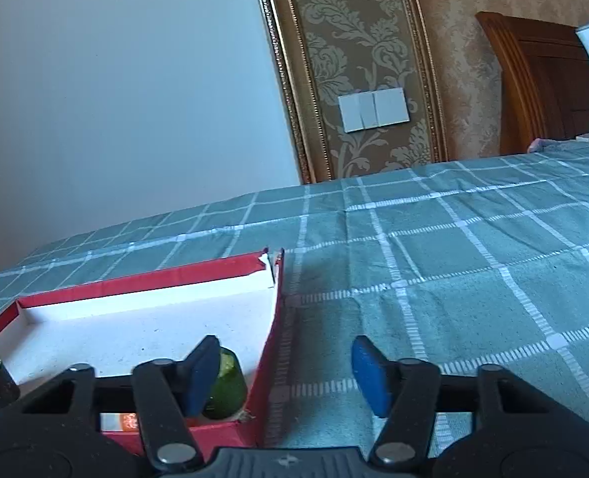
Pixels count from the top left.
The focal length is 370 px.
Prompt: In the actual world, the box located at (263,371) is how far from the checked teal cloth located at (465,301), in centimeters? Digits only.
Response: 15.5

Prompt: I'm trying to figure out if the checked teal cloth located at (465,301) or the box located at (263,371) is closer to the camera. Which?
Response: box

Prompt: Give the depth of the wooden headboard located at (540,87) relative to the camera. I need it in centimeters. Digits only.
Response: 84.9

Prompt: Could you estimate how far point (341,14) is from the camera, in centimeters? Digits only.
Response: 76.6

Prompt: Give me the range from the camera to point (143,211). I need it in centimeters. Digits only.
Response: 88.3

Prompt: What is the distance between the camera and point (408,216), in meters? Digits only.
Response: 0.422

